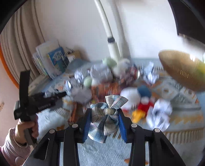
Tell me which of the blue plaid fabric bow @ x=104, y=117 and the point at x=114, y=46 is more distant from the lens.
I'd go with the point at x=114, y=46.

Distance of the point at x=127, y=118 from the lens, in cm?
Close to 8.8 cm.

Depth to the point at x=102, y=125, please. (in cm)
9.7 cm or so.

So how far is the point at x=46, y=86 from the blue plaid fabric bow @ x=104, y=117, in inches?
approx 19.2 in

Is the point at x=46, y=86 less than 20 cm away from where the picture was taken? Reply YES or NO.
NO

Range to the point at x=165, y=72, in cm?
The point at x=165, y=72 sits about 25.9 cm away.

